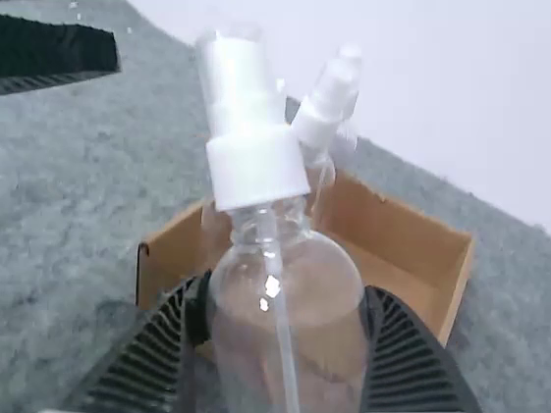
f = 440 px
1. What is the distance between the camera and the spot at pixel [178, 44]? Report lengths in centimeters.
I'd estimate 60.1 cm.
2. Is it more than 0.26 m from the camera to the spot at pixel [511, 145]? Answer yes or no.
yes
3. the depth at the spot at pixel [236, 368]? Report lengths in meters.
0.116 m.
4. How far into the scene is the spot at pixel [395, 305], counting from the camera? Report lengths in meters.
The spot at pixel [395, 305] sits about 0.111 m away.
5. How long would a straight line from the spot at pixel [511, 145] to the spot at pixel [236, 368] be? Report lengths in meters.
Roughly 0.418 m in a straight line.
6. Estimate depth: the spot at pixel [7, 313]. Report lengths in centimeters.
I'd estimate 24.4 cm.
